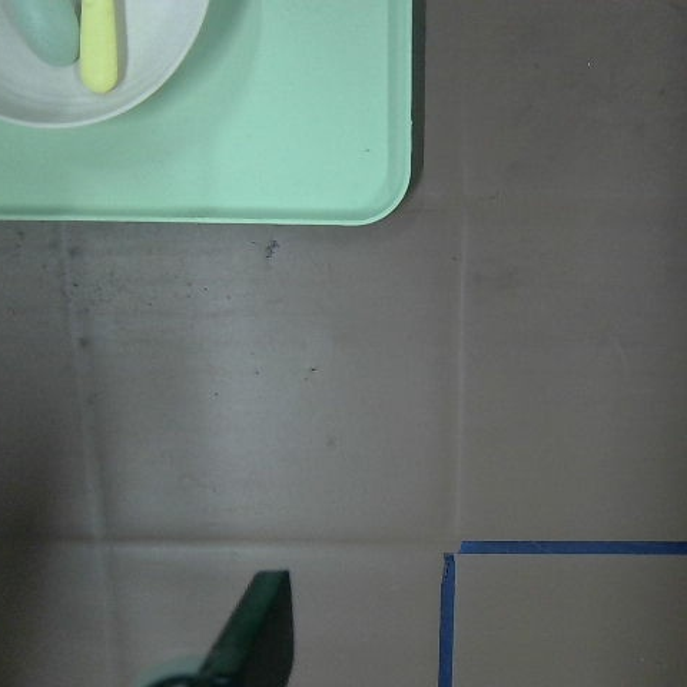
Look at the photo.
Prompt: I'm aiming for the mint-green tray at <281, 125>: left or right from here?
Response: Easy: left.

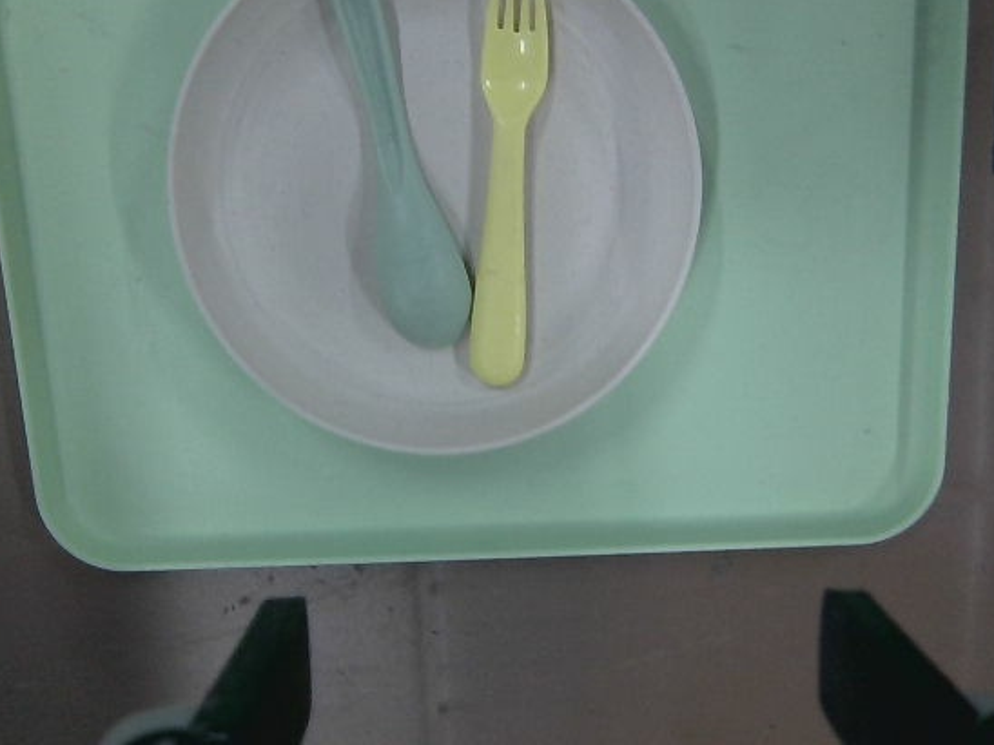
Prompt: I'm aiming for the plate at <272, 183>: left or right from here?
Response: Easy: left.

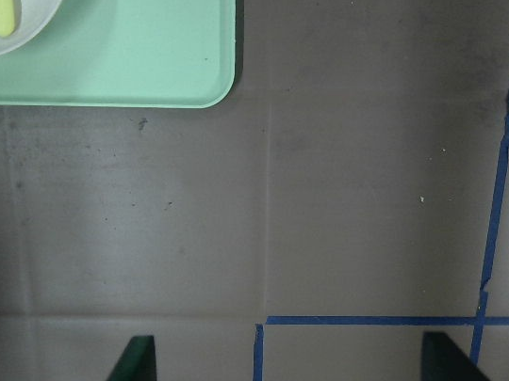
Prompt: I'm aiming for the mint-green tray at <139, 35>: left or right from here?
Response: Easy: left.

